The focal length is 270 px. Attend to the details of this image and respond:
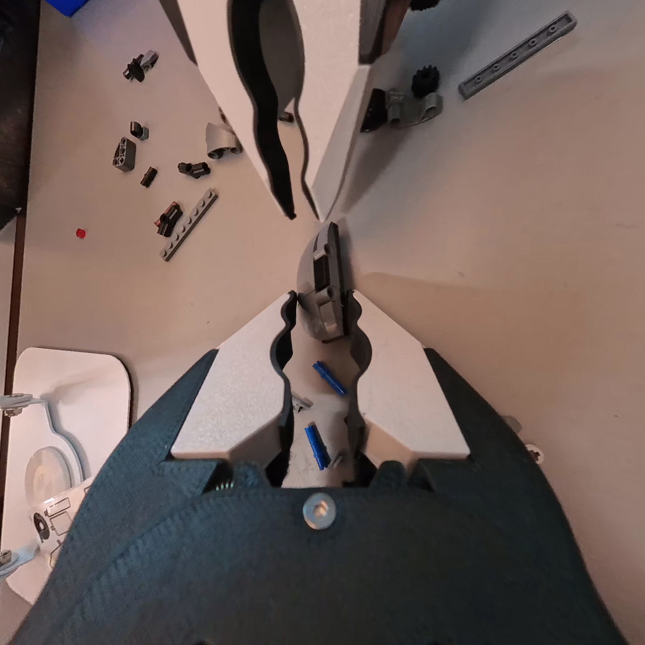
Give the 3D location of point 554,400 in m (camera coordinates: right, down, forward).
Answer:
(0.102, 0.034, 0.119)

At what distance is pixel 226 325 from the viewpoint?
18.5 cm

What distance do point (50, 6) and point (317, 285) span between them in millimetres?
446

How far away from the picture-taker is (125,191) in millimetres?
229

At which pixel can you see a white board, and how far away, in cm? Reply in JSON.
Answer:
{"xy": [70, 384], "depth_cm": 23.8}

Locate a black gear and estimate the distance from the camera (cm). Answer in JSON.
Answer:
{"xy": [424, 80], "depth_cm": 13.7}

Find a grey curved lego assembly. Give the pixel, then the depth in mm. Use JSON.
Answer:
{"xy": [323, 275], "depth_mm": 137}

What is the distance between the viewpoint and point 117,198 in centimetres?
23.2

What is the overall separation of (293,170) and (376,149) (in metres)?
0.053

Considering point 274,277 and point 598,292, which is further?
point 274,277

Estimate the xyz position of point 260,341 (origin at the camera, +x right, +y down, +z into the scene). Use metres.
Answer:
(-0.022, 0.007, 0.097)

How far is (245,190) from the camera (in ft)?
0.605

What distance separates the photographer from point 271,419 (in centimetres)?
6.9

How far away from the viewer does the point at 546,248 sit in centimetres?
12.3

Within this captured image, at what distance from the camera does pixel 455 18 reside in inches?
5.53

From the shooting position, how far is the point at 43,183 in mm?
274

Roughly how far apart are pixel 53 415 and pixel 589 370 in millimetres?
385

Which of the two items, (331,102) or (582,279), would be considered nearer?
(331,102)

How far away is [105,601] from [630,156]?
0.208m

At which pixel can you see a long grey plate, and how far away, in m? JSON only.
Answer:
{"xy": [190, 225], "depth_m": 0.196}
